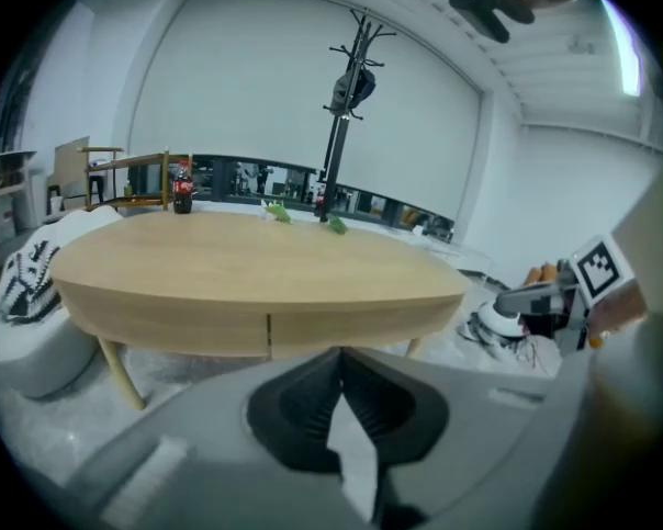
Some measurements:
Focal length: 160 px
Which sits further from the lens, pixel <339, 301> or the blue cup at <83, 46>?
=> No blue cup in view, so I can't say.
